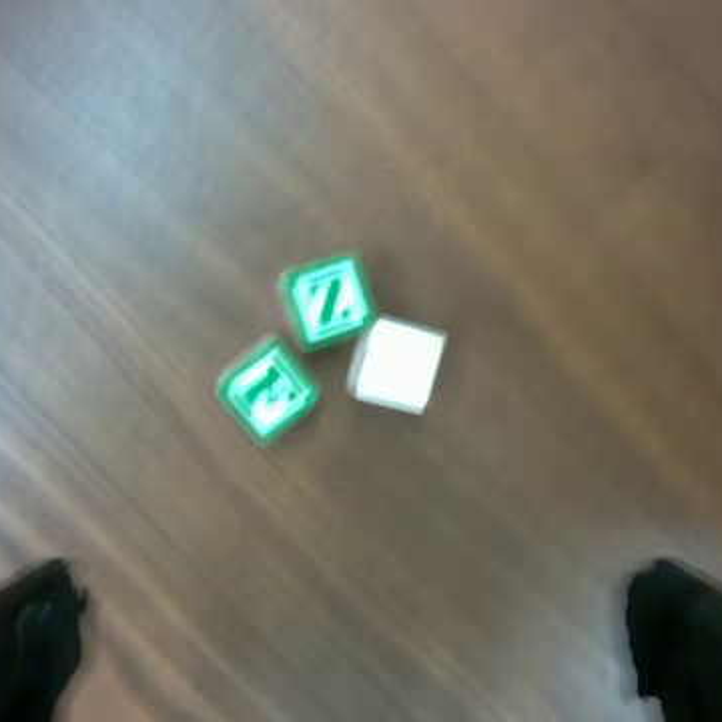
Which side of the pale whitish block at (400, 347) needs a block so the green-faced cube at (267, 390) can't slide sideways into it, left or right, from the camera's view?
A. right B. left
B.
If the image is rotated 180 degrees, which side of the pale whitish block at (400, 347) does the green-faced cube at (267, 390) end up on: left or right?
A. left B. right
B.
